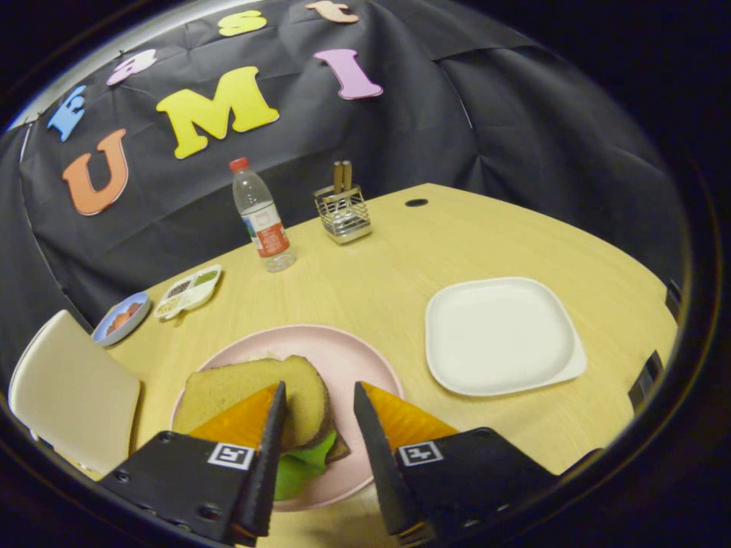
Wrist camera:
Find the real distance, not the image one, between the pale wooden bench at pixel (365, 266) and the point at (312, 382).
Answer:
The distance of the pale wooden bench at pixel (365, 266) from the point at (312, 382) is about 26.4cm.
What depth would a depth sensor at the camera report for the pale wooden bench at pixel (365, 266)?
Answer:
From the look of it, the pale wooden bench at pixel (365, 266) is 38.2cm from the camera.
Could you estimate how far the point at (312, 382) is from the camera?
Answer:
The point at (312, 382) lies at roughly 13.6cm from the camera.
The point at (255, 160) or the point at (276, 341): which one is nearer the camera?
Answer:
Between the point at (255, 160) and the point at (276, 341), the one closer to the camera is the point at (276, 341).
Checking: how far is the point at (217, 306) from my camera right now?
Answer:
The point at (217, 306) is at a depth of 35.4cm.
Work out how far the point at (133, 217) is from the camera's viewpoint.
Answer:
The depth of the point at (133, 217) is 50.8cm.
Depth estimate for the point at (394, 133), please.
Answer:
Measured from the camera, the point at (394, 133) is 72.3cm away.
